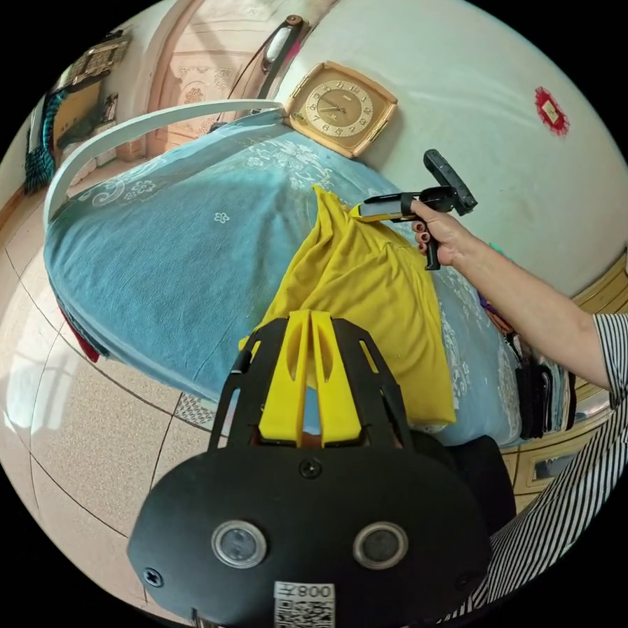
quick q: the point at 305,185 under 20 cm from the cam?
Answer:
No.
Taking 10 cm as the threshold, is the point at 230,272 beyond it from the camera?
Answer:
Yes.
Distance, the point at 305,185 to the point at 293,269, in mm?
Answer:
About 311 mm.
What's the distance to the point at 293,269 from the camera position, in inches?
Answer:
About 10.6 in.
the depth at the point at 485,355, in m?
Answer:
About 0.546 m.
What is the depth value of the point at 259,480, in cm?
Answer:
About 4.2 cm.
